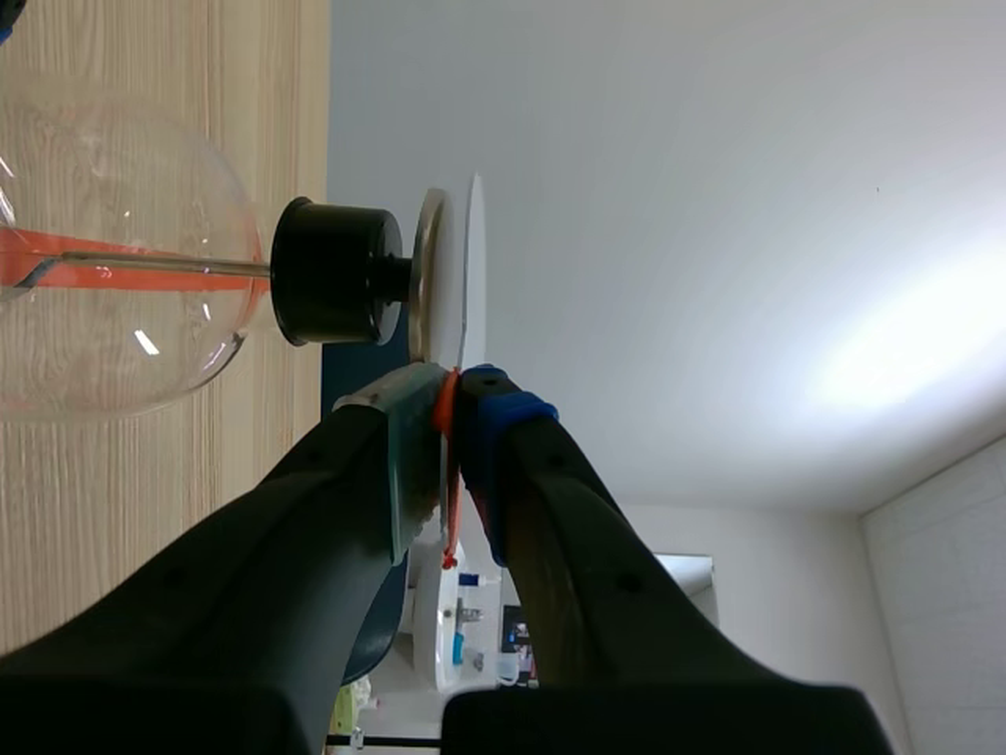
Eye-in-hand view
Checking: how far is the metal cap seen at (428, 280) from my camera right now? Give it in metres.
Depth: 0.151 metres.
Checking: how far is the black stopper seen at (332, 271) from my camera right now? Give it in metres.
Depth: 0.149 metres.
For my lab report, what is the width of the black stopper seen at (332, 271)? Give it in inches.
Something like 1.3 inches.
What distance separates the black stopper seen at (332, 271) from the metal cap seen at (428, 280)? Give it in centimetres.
I get 2.3 centimetres.
